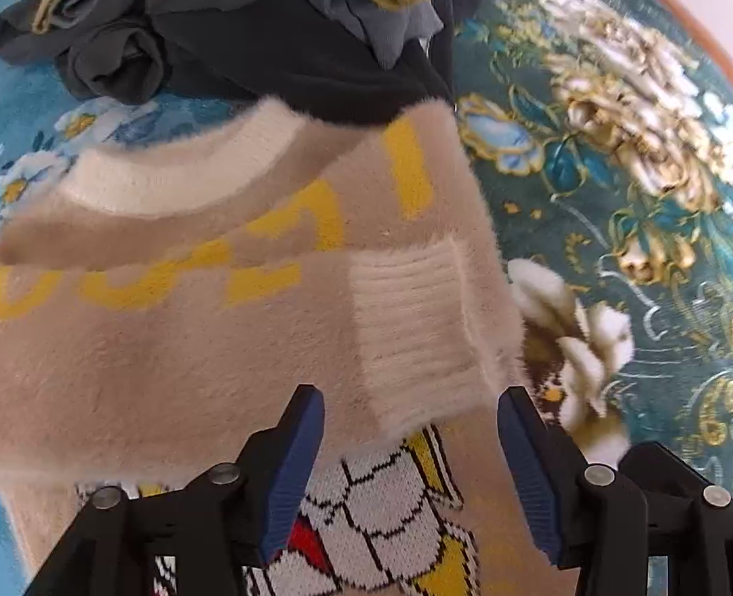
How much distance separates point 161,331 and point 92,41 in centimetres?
25.4

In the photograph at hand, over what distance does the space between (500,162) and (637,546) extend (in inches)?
11.33

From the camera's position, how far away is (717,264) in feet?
0.968

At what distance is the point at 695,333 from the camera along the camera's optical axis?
0.259 metres

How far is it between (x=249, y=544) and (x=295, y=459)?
0.092 feet

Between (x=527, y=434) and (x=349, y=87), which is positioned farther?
(x=349, y=87)

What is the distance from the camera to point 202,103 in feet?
0.913

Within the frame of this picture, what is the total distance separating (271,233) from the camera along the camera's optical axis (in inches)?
8.40

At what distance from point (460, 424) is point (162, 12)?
31.0 cm

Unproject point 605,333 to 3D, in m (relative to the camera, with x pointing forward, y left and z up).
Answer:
(0.250, -0.162, -0.026)

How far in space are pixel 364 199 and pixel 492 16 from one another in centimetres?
35.8

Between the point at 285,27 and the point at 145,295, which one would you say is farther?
the point at 285,27

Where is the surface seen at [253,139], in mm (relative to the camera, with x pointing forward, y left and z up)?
(235, 70, 95)

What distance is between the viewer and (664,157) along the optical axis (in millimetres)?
338

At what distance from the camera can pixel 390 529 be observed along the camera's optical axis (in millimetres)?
175

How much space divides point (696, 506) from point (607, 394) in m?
0.198

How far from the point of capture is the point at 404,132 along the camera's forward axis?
0.661ft

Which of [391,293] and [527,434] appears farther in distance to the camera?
[391,293]

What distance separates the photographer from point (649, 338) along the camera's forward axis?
0.254 m

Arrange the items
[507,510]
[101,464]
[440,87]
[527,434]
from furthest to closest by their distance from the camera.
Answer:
[440,87] > [507,510] > [101,464] > [527,434]

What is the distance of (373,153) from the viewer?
8.02 inches

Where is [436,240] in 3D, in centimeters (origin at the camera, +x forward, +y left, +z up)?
(19.5, -3.3, 2.7)

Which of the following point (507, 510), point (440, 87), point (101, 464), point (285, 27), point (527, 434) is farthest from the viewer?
point (440, 87)
